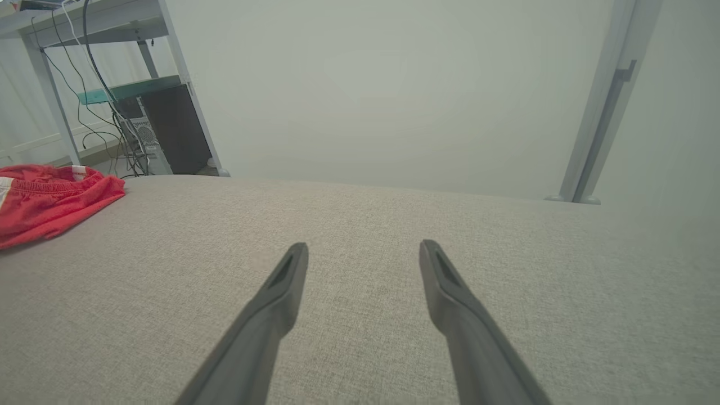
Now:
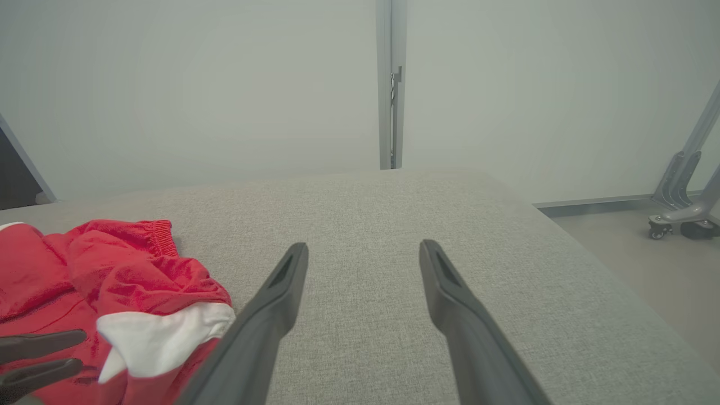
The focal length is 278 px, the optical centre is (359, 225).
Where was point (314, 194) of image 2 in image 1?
[508, 235]
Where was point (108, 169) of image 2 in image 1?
[267, 151]
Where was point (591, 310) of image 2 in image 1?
out of view
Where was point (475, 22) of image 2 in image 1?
out of view
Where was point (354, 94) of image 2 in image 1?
[551, 97]
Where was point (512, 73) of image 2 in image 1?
out of view
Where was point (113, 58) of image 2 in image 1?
[291, 44]
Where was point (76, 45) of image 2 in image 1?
[261, 30]
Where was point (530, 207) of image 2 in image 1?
out of view
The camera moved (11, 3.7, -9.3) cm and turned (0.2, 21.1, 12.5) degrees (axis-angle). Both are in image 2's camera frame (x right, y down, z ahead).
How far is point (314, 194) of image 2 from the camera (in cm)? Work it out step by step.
In image 1: (508, 235)
Lens distortion: small
Corrected for the turn = (508, 235) rotated by (-0.2, -21.1, -12.5) degrees = (393, 216)
Disparity in x = 393 - 314 = 79 px
Pixels from centre = 393 - 359 = 34 px
Depth = (focal length × move right - pixels from centre × move ahead) / disparity = (278 × 11 - 34 × (-9.3)) / 79 = (3058 - (-316.2)) / 79 = 3374.2 / 79 = 42.7 cm
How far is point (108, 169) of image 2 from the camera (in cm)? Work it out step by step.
In image 1: (267, 151)
Lens distortion: small
Corrected for the turn = (267, 151) rotated by (-0.2, -21.1, -12.5) degrees = (112, 174)
Disparity in y = 174 - 169 = 5 px, too small to triangulate
Depth by eye ≈ 75.8 cm
